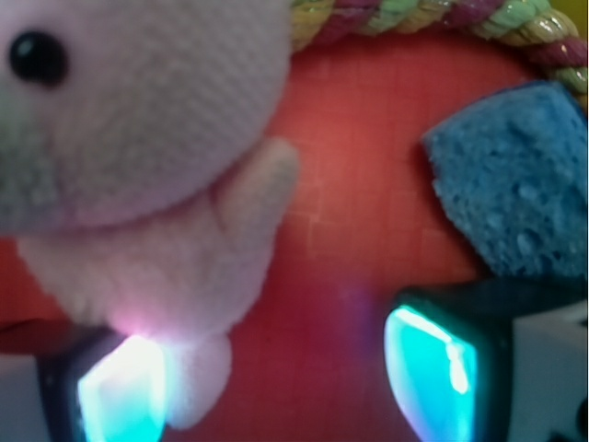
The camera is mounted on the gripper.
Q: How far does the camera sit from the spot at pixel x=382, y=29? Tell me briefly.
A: The spot at pixel x=382, y=29 sits about 6.3 centimeters away.
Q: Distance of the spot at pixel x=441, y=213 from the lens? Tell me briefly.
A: The camera is 7.1 centimeters from the spot at pixel x=441, y=213.
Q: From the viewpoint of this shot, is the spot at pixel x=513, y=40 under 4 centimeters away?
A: Nope.
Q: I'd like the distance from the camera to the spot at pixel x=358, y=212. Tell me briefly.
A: 7.1 centimeters.
